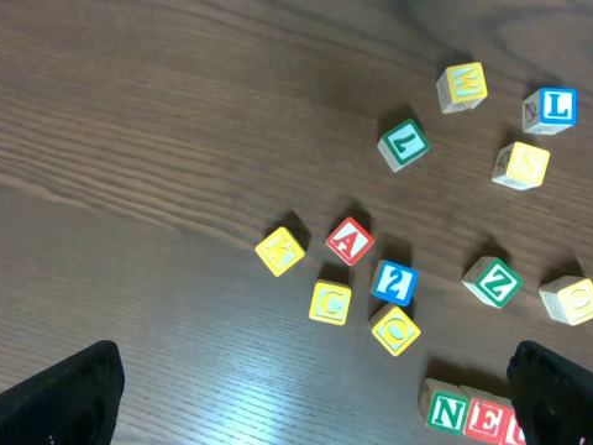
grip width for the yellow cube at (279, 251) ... 0.030 meters
